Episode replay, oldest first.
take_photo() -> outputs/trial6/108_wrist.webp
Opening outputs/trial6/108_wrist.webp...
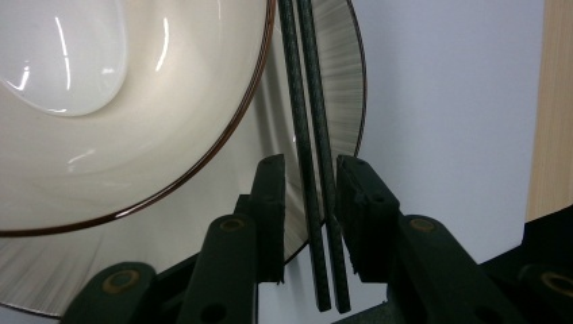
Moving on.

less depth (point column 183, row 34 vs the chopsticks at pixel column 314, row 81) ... the chopsticks at pixel column 314, row 81
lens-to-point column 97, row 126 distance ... 0.112 meters
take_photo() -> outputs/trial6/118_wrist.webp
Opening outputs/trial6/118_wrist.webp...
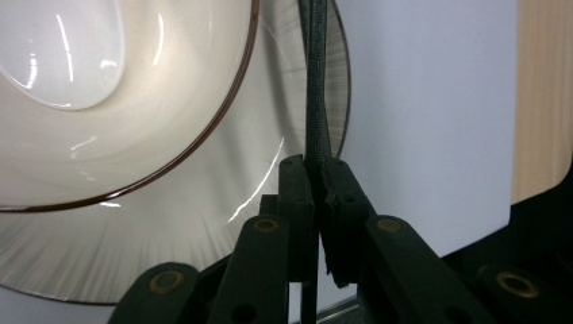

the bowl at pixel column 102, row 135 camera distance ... 0.124 meters
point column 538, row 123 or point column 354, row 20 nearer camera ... point column 354, row 20
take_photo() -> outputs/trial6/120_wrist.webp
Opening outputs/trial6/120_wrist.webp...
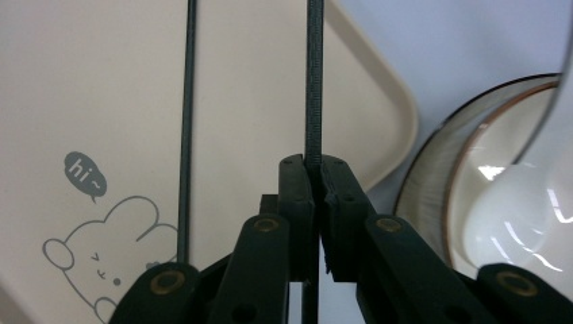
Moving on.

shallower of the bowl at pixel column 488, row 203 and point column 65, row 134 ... the bowl at pixel column 488, row 203
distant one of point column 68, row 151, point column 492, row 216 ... point column 68, row 151
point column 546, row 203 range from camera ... 0.145 meters
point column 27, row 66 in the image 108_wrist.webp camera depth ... 0.098 meters
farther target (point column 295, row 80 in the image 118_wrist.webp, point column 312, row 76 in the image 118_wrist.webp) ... point column 295, row 80 in the image 118_wrist.webp
